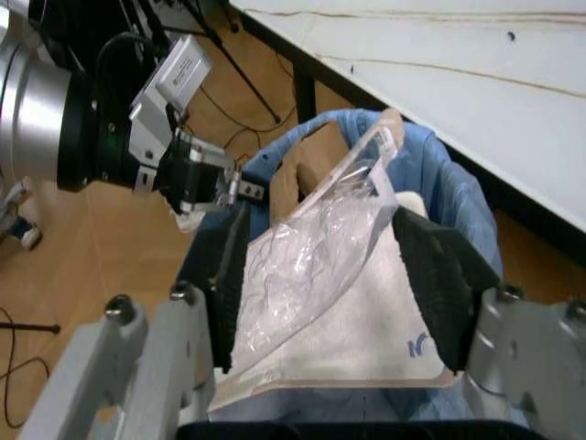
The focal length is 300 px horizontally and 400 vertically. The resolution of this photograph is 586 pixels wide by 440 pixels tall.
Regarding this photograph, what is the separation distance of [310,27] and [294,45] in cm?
3.0

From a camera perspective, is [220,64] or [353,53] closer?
[353,53]

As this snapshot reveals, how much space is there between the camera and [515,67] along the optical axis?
277 millimetres

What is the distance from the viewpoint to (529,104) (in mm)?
253

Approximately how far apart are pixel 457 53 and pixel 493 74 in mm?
43

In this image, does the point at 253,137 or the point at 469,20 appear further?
the point at 253,137

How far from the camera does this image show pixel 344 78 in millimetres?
356

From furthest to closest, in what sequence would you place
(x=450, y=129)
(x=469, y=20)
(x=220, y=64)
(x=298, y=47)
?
(x=220, y=64) > (x=298, y=47) > (x=469, y=20) > (x=450, y=129)

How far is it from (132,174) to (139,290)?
1.26m

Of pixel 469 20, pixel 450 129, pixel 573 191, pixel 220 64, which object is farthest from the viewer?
pixel 220 64

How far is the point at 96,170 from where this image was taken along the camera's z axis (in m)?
0.24

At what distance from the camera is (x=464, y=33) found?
320 mm

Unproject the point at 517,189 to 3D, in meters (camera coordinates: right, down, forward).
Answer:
(0.177, -0.016, 0.224)

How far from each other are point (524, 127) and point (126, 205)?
5.786 ft

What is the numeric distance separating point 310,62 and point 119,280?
4.490ft

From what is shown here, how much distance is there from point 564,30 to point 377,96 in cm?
17.6

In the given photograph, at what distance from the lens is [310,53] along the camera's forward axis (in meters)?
0.40

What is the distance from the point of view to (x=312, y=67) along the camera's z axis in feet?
1.38

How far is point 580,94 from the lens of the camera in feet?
0.80

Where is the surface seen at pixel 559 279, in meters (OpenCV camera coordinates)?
(0.823, 0.140, 0.877)

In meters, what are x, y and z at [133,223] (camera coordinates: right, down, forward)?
(-0.828, 0.020, 1.565)

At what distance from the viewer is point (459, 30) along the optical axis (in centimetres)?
32.5

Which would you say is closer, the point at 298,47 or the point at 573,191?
the point at 573,191
